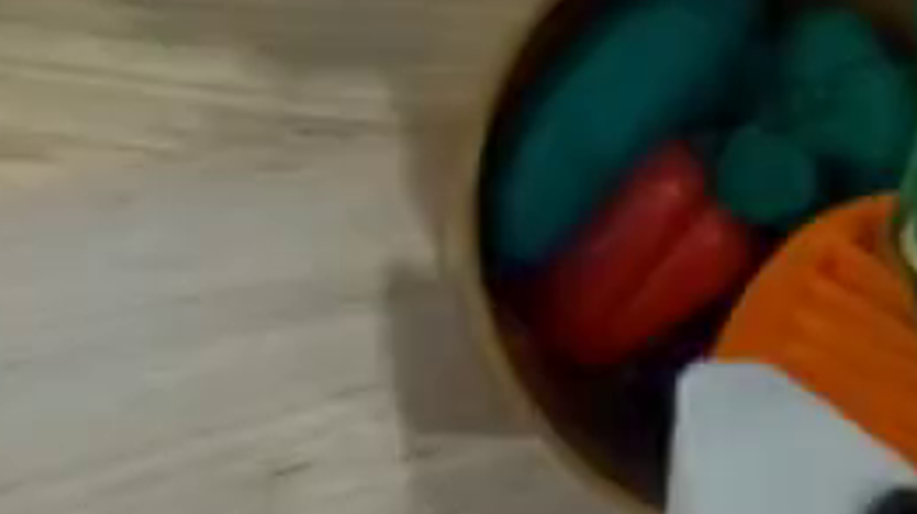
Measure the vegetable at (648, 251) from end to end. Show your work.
Physical size ~ 5.1 cm
Edges: (536, 331), (716, 204)
Size in pixels = sqrt((716 - 536)**2 + (331 - 204)**2) = 220 px
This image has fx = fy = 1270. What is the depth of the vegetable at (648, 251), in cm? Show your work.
Distance from the camera = focal length * physical size / size in pixels = 1270 * 5.1 / 220 = 29.4 cm
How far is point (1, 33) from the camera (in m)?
0.32
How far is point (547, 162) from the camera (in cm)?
26.5
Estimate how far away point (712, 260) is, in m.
0.29
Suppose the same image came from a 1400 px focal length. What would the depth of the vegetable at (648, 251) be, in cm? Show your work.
Distance from the camera = focal length * physical size / size in pixels = 1400 * 5.1 / 220 = 32.5 cm
